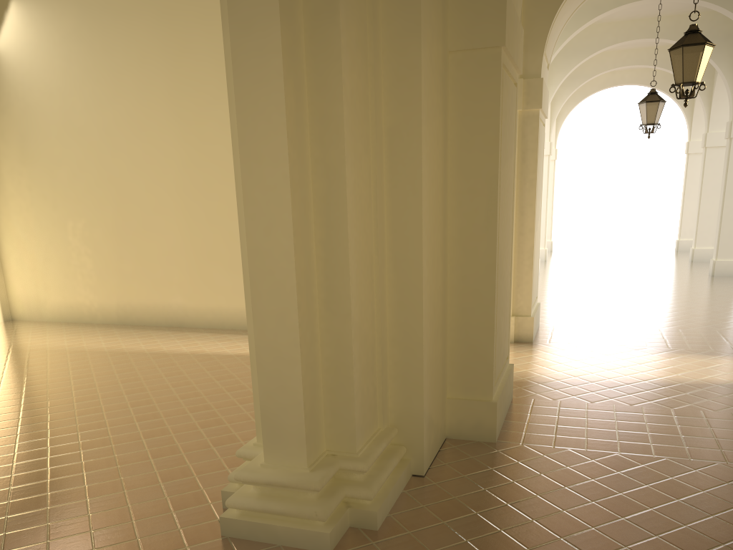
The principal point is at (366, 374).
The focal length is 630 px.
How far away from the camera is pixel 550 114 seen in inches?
824

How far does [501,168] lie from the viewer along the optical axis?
575 cm

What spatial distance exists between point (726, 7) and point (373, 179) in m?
12.1

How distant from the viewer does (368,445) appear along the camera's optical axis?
4988 mm

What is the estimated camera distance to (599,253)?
80.3ft

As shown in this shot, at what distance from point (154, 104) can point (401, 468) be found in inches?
367

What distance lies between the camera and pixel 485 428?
6.21 metres

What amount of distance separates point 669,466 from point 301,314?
11.8 feet

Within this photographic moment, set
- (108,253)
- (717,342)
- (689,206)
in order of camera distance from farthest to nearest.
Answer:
(689,206) > (108,253) > (717,342)

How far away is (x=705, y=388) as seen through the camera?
7.68 m

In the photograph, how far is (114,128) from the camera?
464 inches

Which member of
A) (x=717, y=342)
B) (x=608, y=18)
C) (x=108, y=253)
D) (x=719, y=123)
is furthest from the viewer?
(x=719, y=123)

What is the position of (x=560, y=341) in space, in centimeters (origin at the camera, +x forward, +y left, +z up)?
(1034, -319, 56)

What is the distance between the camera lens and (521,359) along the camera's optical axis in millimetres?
9303

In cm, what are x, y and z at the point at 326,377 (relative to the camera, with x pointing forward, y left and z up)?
(471, 30, -1)

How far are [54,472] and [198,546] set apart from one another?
2.19 meters

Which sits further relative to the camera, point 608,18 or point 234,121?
point 608,18

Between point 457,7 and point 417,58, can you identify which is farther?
point 457,7

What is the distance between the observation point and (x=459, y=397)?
627 cm

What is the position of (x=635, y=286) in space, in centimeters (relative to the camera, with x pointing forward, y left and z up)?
(1592, -683, 226)

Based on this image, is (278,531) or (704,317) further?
(704,317)

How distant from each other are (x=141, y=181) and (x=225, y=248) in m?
2.10

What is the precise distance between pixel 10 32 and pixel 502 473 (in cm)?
1266
